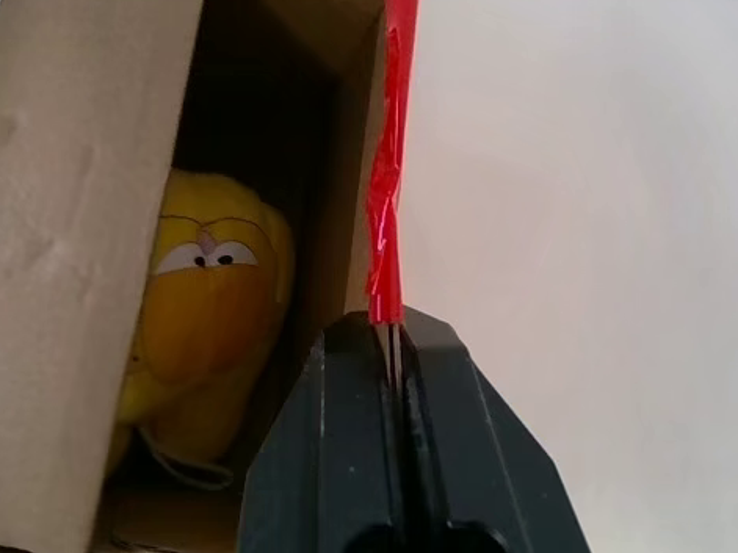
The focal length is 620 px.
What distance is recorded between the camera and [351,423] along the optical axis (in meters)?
0.064

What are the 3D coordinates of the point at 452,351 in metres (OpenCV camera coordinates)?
(0.010, 0.009, 0.073)

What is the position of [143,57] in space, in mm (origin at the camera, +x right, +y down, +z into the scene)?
(-47, -45, 125)

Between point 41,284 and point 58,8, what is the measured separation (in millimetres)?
63

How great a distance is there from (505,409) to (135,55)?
10.4 centimetres

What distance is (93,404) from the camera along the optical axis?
106 mm

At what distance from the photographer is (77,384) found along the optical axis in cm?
10.7

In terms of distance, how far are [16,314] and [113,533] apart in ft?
0.145

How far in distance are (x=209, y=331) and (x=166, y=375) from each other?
14mm

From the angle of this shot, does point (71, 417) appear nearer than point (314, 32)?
Yes

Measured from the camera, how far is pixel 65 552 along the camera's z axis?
0.099 meters

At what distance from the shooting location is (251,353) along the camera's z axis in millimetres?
167

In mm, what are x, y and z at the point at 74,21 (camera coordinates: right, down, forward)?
(-63, -55, 130)

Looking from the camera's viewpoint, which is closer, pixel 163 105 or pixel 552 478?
pixel 552 478

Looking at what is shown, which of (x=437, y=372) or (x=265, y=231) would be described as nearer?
(x=437, y=372)

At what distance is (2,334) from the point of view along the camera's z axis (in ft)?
0.369

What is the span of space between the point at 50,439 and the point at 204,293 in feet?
0.167

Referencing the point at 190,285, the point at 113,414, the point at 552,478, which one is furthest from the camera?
the point at 190,285

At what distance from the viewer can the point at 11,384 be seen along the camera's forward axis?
10.9 centimetres

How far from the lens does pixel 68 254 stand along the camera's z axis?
0.378 feet

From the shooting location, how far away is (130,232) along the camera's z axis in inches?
4.52

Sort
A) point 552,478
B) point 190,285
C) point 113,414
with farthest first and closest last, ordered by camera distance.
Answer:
point 190,285, point 113,414, point 552,478
